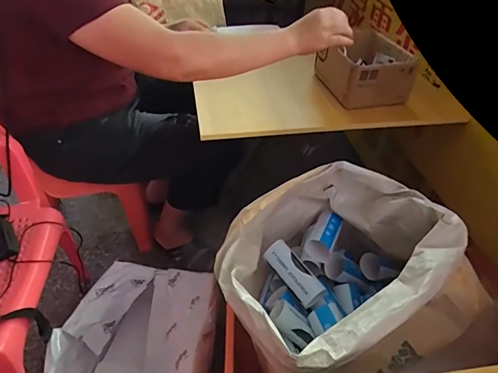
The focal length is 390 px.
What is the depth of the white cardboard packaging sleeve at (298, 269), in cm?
69.0
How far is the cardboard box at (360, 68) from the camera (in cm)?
90.3
